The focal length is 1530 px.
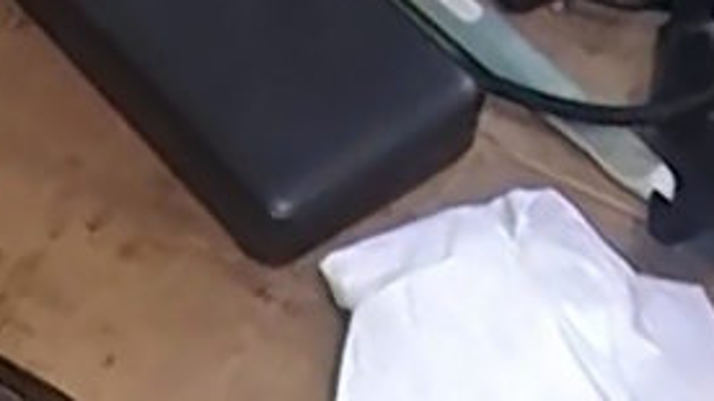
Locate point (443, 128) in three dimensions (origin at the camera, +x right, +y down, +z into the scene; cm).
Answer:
(2.2, -1.9, 39.6)

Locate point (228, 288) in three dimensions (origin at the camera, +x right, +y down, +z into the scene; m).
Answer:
(-0.032, 0.022, 0.379)

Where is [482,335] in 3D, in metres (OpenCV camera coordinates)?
(0.029, 0.031, 0.358)

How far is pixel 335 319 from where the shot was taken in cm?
37.1

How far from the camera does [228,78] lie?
1.318 feet

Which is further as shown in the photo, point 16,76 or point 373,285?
point 16,76

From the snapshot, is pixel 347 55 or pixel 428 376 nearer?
pixel 428 376

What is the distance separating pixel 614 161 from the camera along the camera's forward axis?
411mm

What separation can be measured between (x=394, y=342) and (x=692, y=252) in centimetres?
7.9

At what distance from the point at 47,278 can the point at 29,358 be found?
23mm

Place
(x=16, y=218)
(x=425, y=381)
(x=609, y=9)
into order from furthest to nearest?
(x=609, y=9)
(x=16, y=218)
(x=425, y=381)

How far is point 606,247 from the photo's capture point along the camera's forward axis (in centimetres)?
39.2

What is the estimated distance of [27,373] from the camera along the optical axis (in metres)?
0.36

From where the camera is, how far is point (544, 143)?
41.4 centimetres

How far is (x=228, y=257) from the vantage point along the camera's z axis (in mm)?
384

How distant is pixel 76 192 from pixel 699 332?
15.8 cm

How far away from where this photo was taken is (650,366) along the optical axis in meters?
0.36

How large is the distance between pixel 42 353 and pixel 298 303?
0.208 ft

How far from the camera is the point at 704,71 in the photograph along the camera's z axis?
43.4 centimetres

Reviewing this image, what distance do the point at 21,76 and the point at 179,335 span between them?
0.10m

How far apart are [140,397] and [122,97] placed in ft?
0.30

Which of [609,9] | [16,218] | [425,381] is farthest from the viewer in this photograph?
[609,9]

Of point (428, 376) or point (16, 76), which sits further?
point (16, 76)
